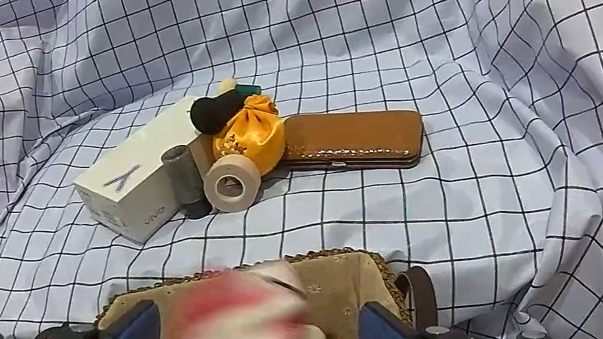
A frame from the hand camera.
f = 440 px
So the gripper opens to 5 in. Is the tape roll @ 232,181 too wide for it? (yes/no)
No
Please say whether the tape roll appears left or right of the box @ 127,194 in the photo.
Right
